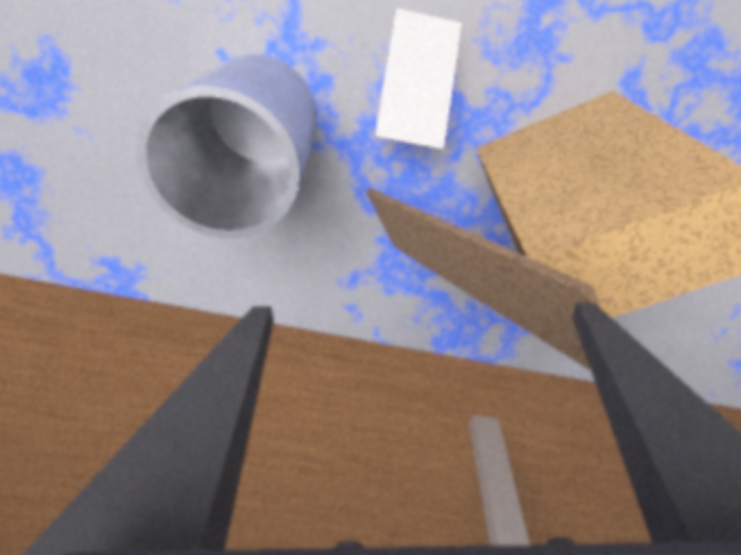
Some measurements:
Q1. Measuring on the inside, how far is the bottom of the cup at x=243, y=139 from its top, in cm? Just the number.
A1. 11.0

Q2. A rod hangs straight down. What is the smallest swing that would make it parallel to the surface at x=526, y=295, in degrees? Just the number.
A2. 27

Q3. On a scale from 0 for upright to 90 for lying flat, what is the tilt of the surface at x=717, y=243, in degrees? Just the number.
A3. 90

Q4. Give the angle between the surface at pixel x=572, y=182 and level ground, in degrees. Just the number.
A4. 90

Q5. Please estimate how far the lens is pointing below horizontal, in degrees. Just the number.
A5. 58

